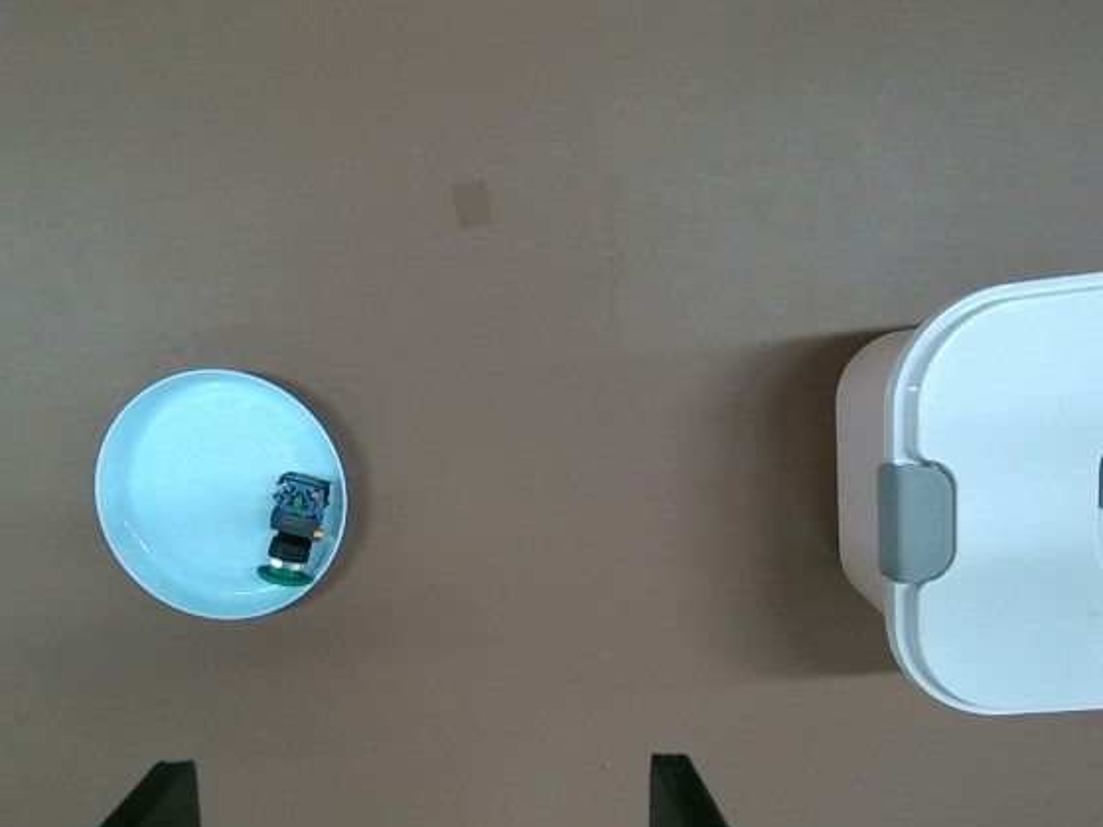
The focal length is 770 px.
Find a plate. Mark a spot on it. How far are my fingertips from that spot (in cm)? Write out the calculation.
Where the fingertips would meet: at (429, 771), depth: about 16.4 cm
Plate: at (198, 452), depth: about 56.5 cm
Ahead = object depth - fingertip depth = 56.5 - 16.4 = 40.1 cm
Right of the fingertips: about -19.7 cm
Down from the fingertips: about -8.4 cm
Straight-line distance = sqrt(ahead^2 + right^2 + down^2) = sqrt(40.1^2 + (-19.7)^2 + (-8.4)^2) = 45.5 cm
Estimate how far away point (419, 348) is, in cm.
54.9
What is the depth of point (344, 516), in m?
0.549
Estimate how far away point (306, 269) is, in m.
0.542
